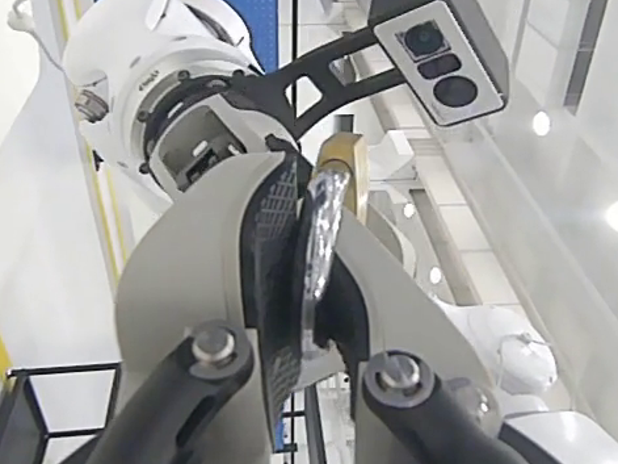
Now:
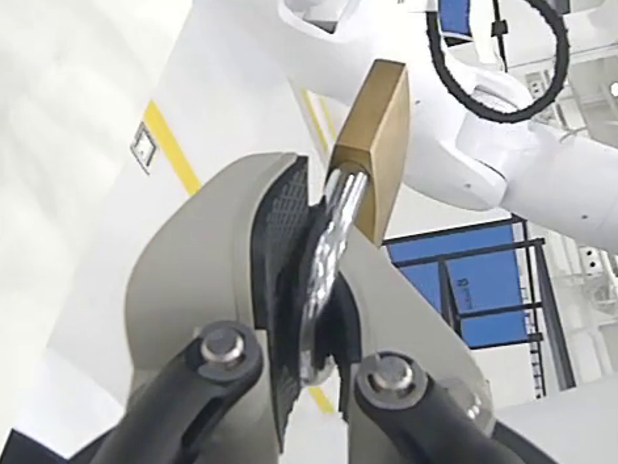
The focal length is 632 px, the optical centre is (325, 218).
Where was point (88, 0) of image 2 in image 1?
out of view
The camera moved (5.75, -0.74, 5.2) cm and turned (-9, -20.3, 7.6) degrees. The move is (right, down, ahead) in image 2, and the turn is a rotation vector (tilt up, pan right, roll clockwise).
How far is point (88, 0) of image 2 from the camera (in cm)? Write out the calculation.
Same point in image 1: out of view, so can't triangulate
Depth by eye ≈ 47.1 cm
